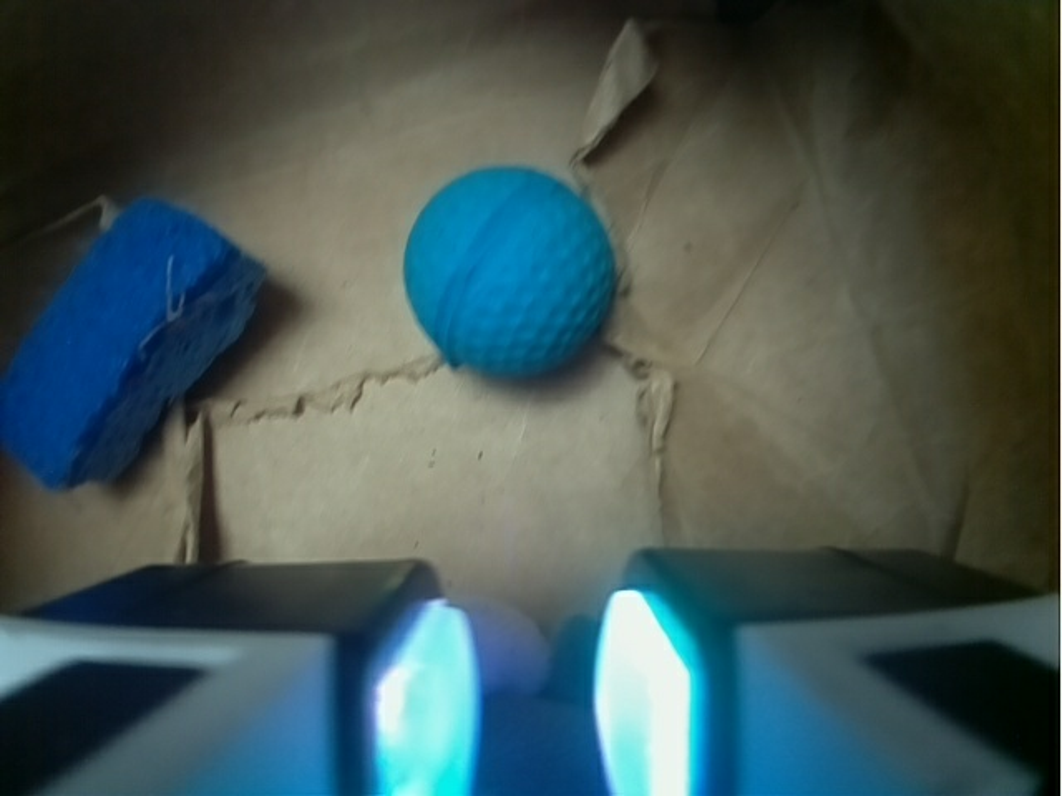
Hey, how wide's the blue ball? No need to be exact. Roughly 4 cm
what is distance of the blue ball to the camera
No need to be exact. Roughly 9 cm
